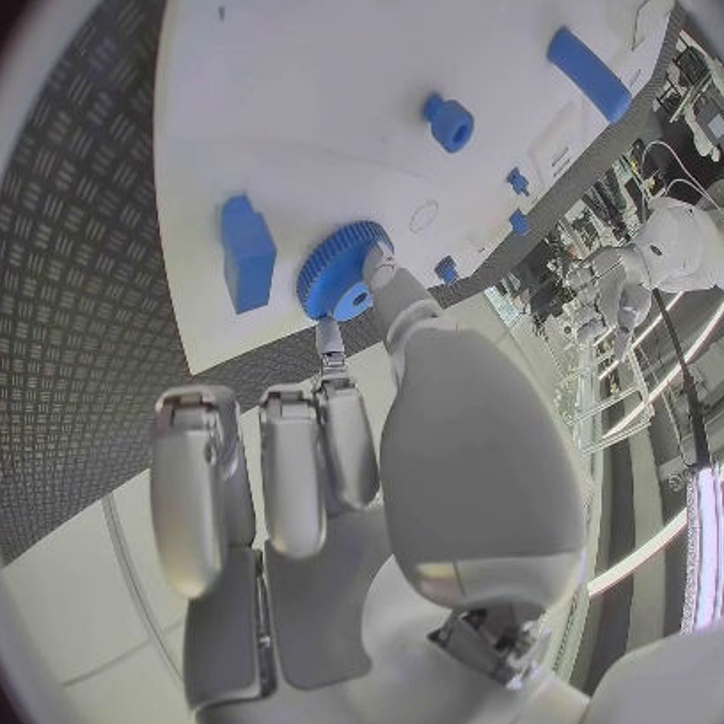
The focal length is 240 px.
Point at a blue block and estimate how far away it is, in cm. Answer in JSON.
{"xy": [249, 247], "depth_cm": 5.6}
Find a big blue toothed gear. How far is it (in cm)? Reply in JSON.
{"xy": [332, 283], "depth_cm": 11.6}
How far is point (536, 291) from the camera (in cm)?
165.3
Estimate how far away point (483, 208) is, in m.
0.19
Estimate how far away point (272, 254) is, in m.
0.06
